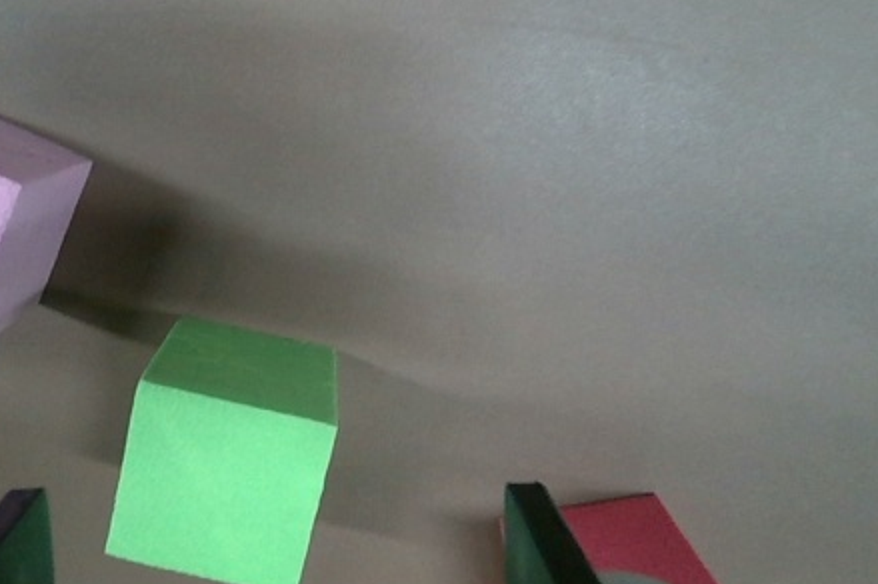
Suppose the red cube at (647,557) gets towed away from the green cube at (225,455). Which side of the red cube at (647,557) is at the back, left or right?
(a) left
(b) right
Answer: (a)
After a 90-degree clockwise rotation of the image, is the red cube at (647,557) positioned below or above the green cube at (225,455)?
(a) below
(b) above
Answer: (a)
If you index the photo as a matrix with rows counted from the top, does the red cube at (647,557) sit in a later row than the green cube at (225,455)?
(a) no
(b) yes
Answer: (b)
